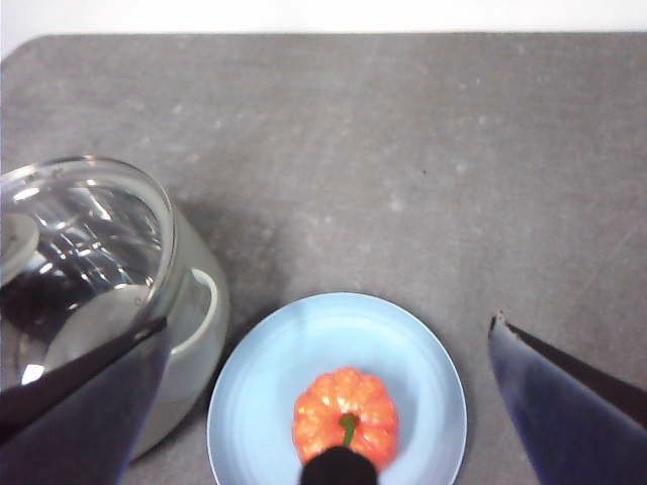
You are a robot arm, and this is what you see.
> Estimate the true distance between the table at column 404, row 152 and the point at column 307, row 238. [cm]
16
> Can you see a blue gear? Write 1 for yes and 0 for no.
0
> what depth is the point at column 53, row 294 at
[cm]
43
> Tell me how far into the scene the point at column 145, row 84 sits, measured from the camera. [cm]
71
